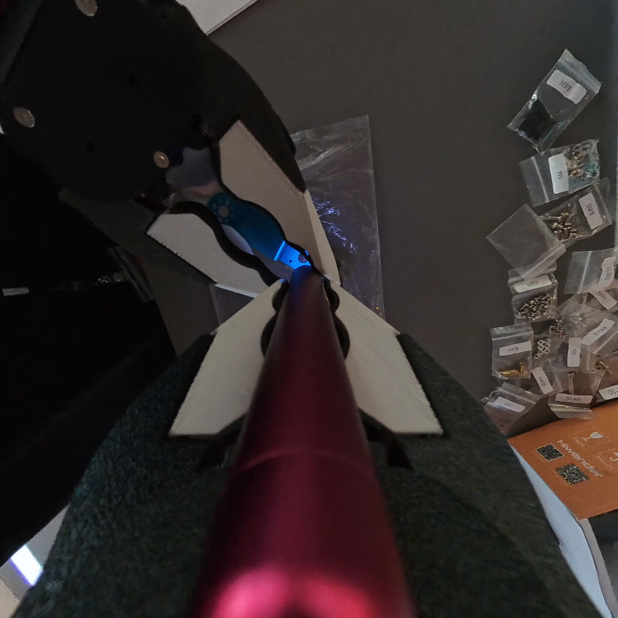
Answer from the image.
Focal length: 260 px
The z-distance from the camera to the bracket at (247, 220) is eight inches.
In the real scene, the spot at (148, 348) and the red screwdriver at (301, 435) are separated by thirteen inches, point to point.
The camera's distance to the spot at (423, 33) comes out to eight inches.
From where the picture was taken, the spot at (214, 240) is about five inches away.
